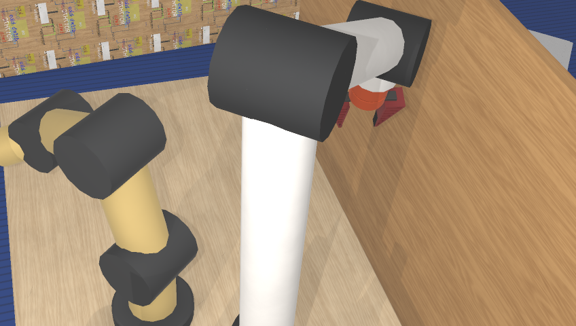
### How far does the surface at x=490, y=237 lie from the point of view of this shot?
Approx. 108.2 cm.

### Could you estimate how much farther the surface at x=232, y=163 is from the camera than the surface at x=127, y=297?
Approx. 40.6 cm.

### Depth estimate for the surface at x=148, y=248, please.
Approx. 109.6 cm.

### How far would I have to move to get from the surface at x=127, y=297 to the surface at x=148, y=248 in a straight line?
Approx. 11.1 cm.

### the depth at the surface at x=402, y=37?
Approx. 97.5 cm.

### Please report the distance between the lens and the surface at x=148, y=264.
Approx. 109.3 cm.

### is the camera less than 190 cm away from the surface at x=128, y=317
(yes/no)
Yes.

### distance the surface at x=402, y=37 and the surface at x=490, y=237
Approx. 34.1 cm.

